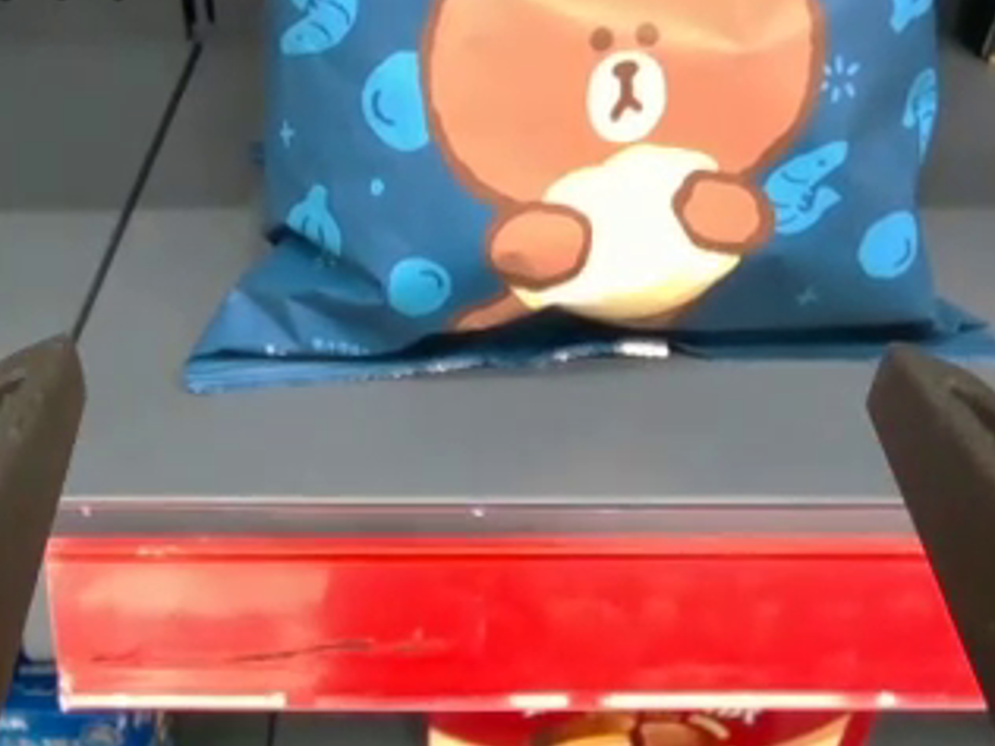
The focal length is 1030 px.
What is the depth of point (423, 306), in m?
0.241
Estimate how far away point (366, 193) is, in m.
0.234
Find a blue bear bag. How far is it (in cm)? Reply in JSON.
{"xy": [609, 48], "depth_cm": 22.1}
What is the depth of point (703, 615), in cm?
23.3
